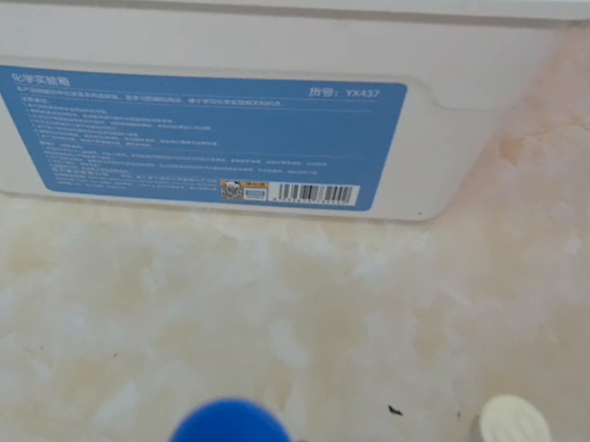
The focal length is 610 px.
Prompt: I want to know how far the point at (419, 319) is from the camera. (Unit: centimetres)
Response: Close to 33.1 cm.

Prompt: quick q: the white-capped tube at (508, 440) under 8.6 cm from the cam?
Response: No.

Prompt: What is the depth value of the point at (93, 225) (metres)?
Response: Roughly 0.340 m from the viewpoint.

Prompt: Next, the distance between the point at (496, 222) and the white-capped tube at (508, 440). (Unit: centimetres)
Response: It's about 23.9 cm.

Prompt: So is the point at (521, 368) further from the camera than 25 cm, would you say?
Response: Yes.

